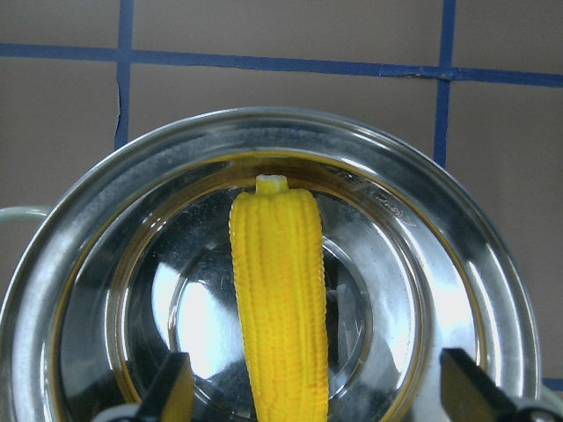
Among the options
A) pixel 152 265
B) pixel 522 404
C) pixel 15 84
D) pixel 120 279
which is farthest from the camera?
pixel 15 84

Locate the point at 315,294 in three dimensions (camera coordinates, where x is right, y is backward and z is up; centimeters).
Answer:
(1.8, -22.3, -4.5)

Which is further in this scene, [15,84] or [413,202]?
[15,84]

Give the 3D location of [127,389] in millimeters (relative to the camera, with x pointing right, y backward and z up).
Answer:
(-91, -238, -104)

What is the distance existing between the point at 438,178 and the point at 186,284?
0.176 meters

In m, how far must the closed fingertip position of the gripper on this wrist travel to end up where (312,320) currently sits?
0.061

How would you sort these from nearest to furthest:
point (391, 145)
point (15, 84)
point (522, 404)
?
point (522, 404)
point (391, 145)
point (15, 84)

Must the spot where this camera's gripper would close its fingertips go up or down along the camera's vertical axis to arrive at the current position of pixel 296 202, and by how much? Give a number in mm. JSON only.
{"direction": "up", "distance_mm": 63}

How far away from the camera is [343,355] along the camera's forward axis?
0.272m

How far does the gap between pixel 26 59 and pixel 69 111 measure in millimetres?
49

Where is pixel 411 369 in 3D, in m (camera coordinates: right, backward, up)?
(0.078, -0.249, -0.096)

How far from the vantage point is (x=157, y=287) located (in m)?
0.260

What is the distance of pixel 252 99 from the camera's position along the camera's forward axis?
1.000 ft

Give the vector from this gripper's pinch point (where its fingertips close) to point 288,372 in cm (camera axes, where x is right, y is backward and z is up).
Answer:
(-0.9, -5.7, -2.7)

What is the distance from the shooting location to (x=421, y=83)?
1.012 feet

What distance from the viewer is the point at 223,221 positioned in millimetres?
267

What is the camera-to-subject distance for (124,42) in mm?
301

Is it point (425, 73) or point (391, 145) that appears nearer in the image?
point (391, 145)

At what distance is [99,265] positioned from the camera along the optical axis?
0.203 m

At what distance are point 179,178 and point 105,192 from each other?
33mm

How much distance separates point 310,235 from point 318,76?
144mm

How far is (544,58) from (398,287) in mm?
217

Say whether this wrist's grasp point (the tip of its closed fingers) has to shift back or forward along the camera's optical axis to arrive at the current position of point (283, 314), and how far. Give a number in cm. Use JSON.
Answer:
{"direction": "forward", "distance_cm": 5.6}

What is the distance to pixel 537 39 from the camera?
0.311 m

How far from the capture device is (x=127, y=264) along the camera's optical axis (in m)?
0.230

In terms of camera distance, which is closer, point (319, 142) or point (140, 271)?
point (319, 142)

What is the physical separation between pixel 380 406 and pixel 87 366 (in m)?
0.173
